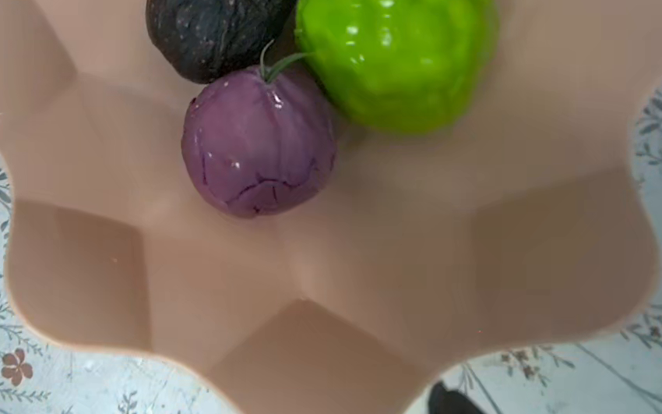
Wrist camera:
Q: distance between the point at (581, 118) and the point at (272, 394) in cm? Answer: approx 14cm
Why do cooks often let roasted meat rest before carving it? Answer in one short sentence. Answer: Resting helps the meat keep its juices when it is cut.
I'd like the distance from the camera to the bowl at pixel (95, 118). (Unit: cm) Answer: Estimated at 20cm.
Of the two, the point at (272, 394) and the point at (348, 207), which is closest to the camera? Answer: The nearer one is the point at (272, 394).
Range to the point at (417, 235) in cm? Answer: Estimated at 22cm.
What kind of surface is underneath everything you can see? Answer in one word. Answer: Tablecloth
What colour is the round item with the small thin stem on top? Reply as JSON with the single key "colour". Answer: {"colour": "purple"}
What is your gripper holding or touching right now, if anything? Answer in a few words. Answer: Nothing that can be seen
